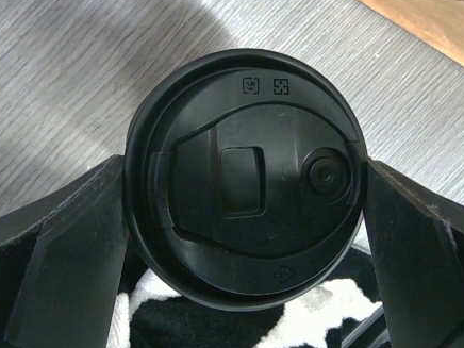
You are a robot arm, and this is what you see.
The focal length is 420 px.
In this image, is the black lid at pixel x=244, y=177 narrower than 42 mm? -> No.
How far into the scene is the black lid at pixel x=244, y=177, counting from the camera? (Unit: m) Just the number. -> 0.131
